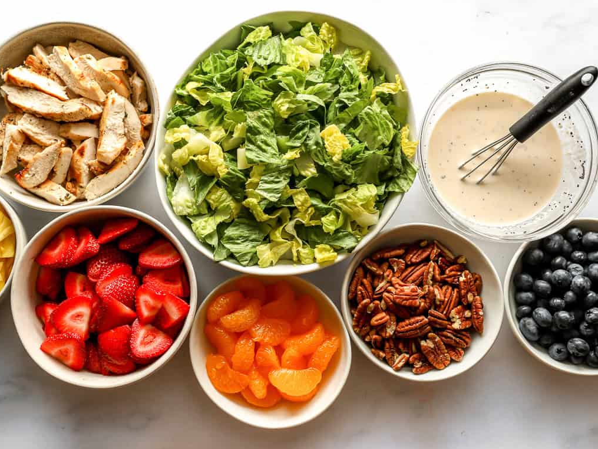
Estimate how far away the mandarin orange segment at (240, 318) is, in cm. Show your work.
Endpoints: (221, 327), (260, 304)
Physical size ~ 3.9 cm
Size in the image = sqrt((260 - 221)**2 + (327 - 304)**2) = 45 px
Focal length ~ 570 px
Depth = focal length * physical size / size in the image = 570 * 3.9 / 45 = 49.4 cm
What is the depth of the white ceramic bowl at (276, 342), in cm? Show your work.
Endpoints: (189, 352), (351, 352)
Physical size ~ 14.4 cm
Size in the image = 351 - 189 = 162 px
Depth = focal length * physical size / size in the image = 570 * 14.4 / 162 = 50.7 cm
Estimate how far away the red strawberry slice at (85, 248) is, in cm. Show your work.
Endpoints: (83, 226), (77, 264)
Physical size ~ 3.3 cm
Size in the image = sqrt((83 - 77)**2 + (264 - 226)**2) = 38 px
Depth = focal length * physical size / size in the image = 570 * 3.3 / 38 = 49.5 cm
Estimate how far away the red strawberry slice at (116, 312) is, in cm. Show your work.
Endpoints: (99, 315), (136, 315)
Physical size ~ 3.2 cm
Size in the image = 136 - 99 = 37 px
Depth = focal length * physical size / size in the image = 570 * 3.2 / 37 = 49.3 cm
